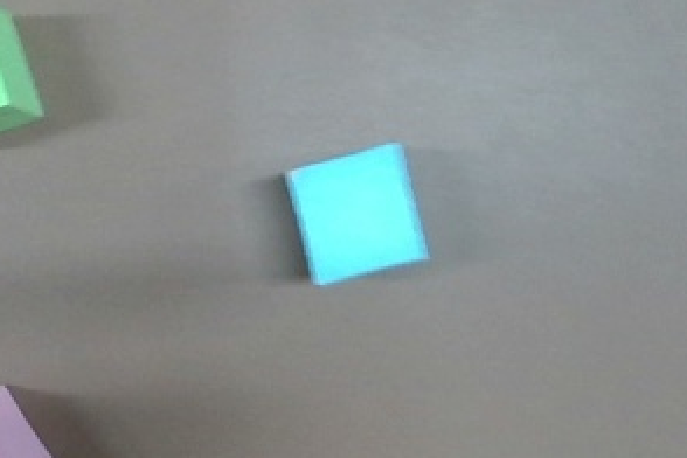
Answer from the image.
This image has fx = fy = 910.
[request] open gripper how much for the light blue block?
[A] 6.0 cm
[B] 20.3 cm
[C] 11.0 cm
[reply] A
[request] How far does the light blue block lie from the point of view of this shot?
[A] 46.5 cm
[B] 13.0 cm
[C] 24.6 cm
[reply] A
